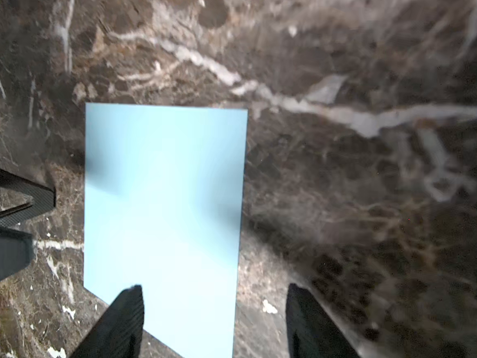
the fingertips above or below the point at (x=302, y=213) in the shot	below
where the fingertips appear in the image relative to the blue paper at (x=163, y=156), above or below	below
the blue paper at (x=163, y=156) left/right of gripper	left
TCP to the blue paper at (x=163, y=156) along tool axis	0.06 metres
